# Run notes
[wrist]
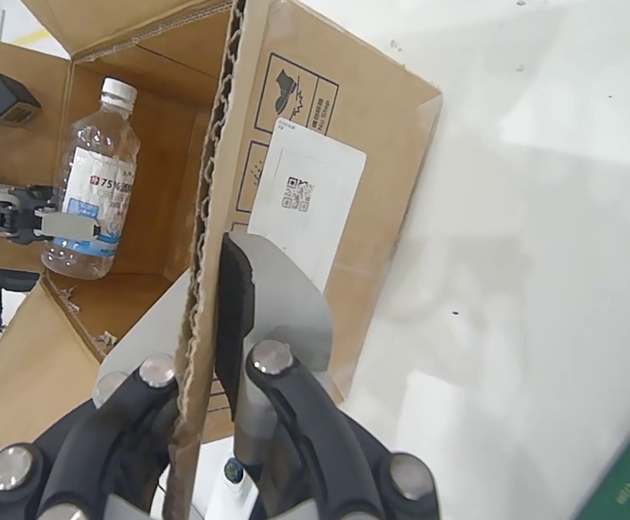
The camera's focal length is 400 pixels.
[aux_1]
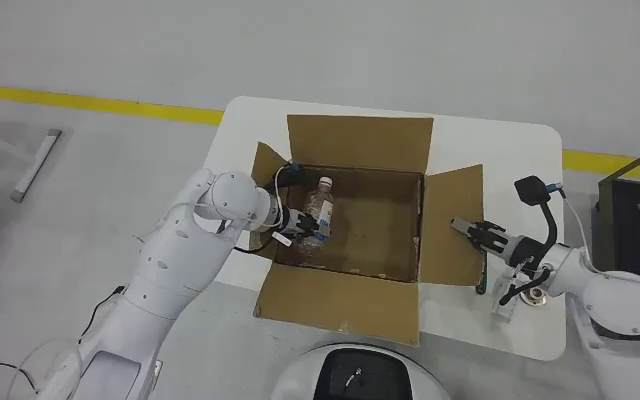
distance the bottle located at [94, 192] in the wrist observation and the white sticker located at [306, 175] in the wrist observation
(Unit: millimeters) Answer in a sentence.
I get 227 millimetres.

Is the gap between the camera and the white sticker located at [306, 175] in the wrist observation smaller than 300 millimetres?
yes

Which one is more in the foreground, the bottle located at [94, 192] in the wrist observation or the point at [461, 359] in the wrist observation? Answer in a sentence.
The point at [461, 359] in the wrist observation is in front.

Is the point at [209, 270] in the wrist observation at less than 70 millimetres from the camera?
no

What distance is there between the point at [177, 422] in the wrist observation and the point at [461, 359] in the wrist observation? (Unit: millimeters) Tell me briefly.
Around 225 millimetres, point to point.

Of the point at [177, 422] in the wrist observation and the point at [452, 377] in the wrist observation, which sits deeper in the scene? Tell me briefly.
Probably the point at [452, 377] in the wrist observation.

